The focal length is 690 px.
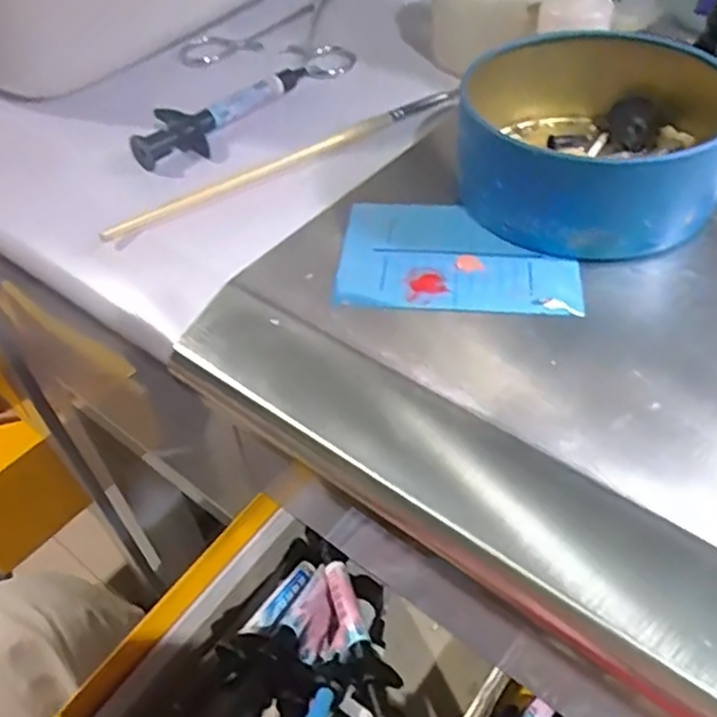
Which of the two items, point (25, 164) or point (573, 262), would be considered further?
point (25, 164)

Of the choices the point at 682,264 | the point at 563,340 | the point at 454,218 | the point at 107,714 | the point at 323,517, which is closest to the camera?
the point at 563,340

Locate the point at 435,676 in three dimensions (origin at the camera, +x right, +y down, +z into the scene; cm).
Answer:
(3.6, 14.7, 31.9)

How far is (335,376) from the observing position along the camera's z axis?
211mm

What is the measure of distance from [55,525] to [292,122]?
1.935 ft

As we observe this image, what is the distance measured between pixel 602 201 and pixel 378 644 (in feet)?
0.730

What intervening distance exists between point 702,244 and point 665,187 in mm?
33

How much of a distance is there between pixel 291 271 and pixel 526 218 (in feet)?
0.274

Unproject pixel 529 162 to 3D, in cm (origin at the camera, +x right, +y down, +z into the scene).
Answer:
(5.5, -6.3, 22.0)

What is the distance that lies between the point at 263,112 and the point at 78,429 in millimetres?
491

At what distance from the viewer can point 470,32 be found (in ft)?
1.059

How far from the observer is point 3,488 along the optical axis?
685 millimetres

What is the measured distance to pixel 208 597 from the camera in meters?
0.319

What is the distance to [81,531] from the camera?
77.3 centimetres

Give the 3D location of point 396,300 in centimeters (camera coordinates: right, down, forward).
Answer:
(1.3, -1.9, 23.0)

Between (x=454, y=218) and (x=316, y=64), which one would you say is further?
(x=316, y=64)

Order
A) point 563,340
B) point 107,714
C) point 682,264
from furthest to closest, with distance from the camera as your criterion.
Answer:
point 107,714 → point 682,264 → point 563,340

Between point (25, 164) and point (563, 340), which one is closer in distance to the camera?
point (563, 340)

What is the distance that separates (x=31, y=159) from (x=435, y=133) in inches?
12.33

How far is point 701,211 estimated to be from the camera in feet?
0.779

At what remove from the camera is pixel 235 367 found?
22.6 cm

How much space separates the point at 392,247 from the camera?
24.9 cm

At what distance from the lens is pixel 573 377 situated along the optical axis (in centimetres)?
20.2
